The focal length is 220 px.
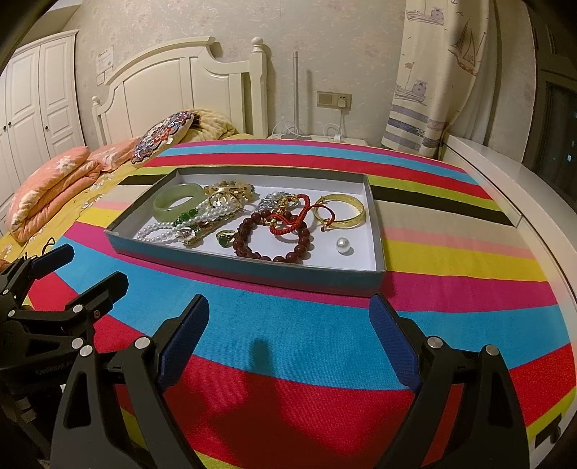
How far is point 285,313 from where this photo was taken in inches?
6.36

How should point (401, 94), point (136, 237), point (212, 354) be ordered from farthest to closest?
point (401, 94), point (136, 237), point (212, 354)

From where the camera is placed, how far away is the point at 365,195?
26.7cm

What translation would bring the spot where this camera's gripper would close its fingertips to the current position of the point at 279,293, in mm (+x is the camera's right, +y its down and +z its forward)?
(-10, 8, 47)

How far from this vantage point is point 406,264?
0.640 feet

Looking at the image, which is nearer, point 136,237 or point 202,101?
point 136,237

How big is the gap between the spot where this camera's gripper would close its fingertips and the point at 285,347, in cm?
4.0

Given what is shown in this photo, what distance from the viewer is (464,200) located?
299 millimetres

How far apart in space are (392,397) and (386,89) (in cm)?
120.6

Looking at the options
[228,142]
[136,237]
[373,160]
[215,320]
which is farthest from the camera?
[228,142]

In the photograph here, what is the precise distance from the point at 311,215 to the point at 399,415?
0.213 meters

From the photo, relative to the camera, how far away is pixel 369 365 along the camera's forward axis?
0.415 ft

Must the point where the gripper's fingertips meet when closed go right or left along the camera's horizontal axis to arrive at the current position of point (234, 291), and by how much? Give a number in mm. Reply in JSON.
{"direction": "left", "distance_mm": 47}

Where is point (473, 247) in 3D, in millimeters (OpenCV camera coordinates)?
(230, 11, 209)

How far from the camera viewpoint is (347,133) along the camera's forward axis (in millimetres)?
1058

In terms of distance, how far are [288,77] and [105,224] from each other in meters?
1.077

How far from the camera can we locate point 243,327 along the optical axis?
0.152 metres

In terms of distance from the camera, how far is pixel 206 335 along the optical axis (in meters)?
0.146

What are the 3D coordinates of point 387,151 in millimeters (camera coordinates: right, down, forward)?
(230, -205, 461)

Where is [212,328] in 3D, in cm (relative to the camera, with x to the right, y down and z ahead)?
(-5.9, 6.7, 15.0)

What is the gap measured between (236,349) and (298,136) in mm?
1047

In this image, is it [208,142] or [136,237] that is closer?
[136,237]

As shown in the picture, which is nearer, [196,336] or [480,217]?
[196,336]

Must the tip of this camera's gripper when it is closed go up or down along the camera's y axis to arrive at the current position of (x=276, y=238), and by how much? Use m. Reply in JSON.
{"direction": "up", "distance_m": 0.037}

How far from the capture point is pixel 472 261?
19.2 centimetres

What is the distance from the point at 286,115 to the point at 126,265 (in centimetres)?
111.7

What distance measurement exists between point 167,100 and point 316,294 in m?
1.485
